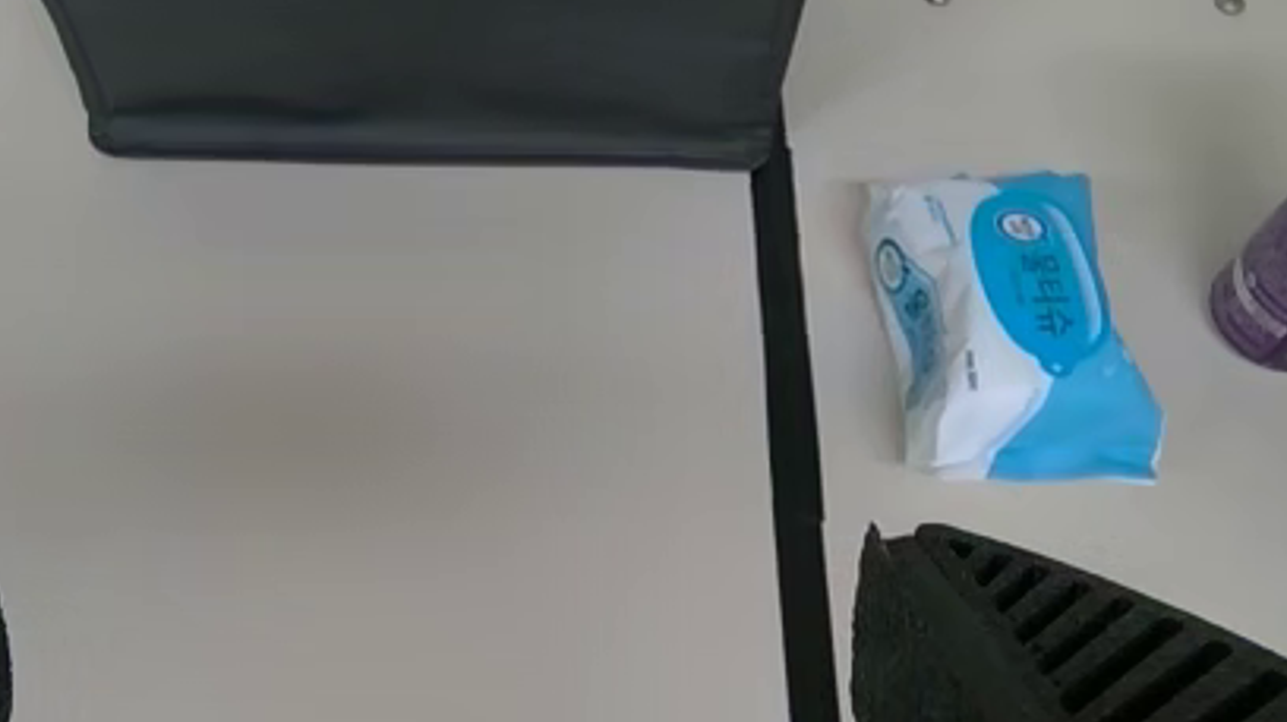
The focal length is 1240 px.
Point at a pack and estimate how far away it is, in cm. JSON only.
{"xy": [1017, 329], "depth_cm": 44.1}
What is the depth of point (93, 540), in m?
0.468
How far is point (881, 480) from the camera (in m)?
0.481
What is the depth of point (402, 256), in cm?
52.3
